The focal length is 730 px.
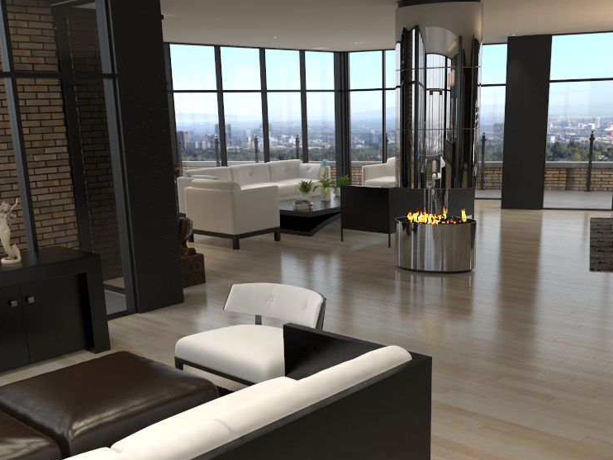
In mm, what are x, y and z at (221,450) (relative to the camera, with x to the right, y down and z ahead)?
(-255, 660, 2136)

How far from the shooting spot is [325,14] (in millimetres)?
8501

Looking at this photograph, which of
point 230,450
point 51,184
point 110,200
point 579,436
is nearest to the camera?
point 230,450

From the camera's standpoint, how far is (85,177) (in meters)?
6.14

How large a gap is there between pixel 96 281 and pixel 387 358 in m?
3.18

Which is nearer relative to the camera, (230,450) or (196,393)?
(230,450)

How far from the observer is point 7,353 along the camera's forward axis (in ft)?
16.4

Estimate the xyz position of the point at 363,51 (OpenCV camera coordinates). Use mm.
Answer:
(1080, -3313, 14083)

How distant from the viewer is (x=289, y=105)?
13377mm

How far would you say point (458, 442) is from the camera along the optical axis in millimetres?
3758

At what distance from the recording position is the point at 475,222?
7.68m

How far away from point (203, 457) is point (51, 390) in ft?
5.24

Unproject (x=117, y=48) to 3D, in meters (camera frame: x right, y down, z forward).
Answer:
(-1.53, -1.46, 6.16)

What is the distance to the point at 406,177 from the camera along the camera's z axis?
772 cm

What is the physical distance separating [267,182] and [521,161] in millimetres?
4208

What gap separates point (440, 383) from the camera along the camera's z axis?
459cm

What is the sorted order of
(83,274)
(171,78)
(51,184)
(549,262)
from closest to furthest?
1. (83,274)
2. (51,184)
3. (549,262)
4. (171,78)

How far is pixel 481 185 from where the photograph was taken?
538 inches

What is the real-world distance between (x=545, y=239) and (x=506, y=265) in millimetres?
1774

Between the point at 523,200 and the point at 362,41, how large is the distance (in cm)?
370

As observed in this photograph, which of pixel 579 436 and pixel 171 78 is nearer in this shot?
pixel 579 436

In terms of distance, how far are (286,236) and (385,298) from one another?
12.2 ft
